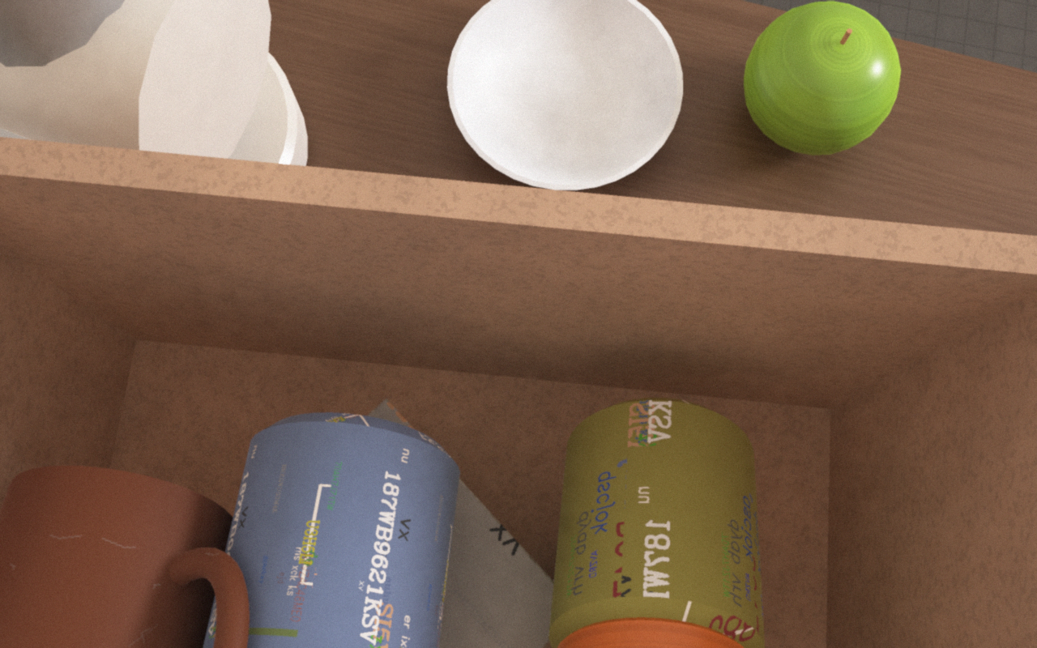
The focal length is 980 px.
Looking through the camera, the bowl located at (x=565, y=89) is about 0.540 meters away.
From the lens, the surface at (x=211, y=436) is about 0.490 meters away.
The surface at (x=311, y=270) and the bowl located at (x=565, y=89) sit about 0.238 meters from each other.
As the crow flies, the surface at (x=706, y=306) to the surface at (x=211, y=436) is 0.269 meters.
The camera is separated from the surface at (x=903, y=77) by 0.548 meters.
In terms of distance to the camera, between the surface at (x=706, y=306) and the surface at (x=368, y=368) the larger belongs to the surface at (x=368, y=368).
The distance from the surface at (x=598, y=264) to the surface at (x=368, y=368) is 0.214 meters.
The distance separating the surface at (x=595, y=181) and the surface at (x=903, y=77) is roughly 0.193 meters.
